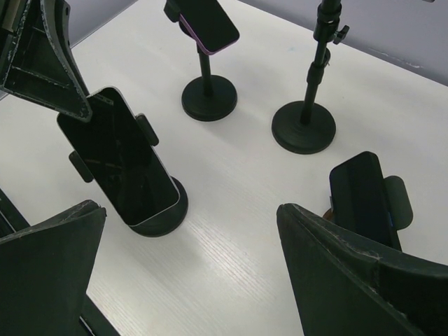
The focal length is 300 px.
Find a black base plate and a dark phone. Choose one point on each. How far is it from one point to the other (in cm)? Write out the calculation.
Black base plate: at (303, 139), depth ≈ 52.8 cm
Dark phone: at (357, 181), depth ≈ 39.5 cm
Gap across the image ≈ 7.1 cm
Depth gap = 52.8 - 39.5 = 13.3 cm
Distance = √(gap across the image² + depth gap²) = √(7.1² + 13.3²) = 15.1 cm
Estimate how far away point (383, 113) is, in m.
0.55
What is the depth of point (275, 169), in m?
0.52
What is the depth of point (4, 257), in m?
0.07
